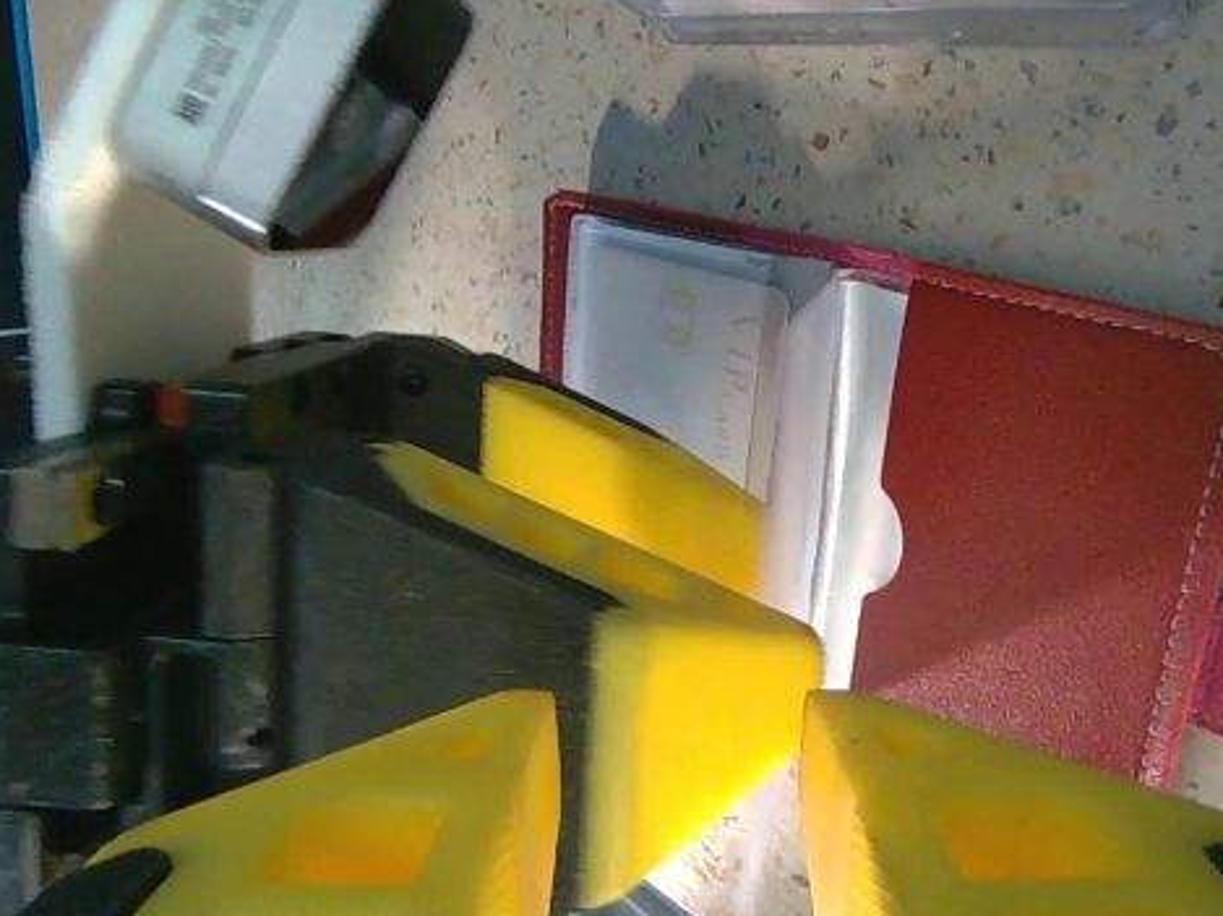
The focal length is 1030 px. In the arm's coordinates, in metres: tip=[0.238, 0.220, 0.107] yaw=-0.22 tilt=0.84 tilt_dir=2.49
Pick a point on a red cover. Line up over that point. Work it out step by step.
Red cover: at (1067, 444)
Going straight down, the gripper lands at: (1096, 529)
Gap right in the image ≈ -0.005 m
Gap up in the image ≈ 0.012 m
Image right, in the arm's axes = (cos(yaw), sin(yaw)) = (cos(-0.22), sin(-0.22)) = (0.976, -0.218)
Image up, in the arm's axes = (-sin(yaw), cos(yaw)) = (0.218, 0.976)
Move = gap right × image right + gap up × image up = -0.005 × (0.976, -0.218) + 0.012 × (0.218, 0.976) = (-0.002, 0.013) m
New position = tip + move = (0.238, 0.220) + (-0.002, 0.013) = (0.236, 0.233) m
Length of the move = √((-0.002)² + 0.013²) = 0.013 m
Already lined up (within 0.02 m)? 0.013 < 0.02, so yes
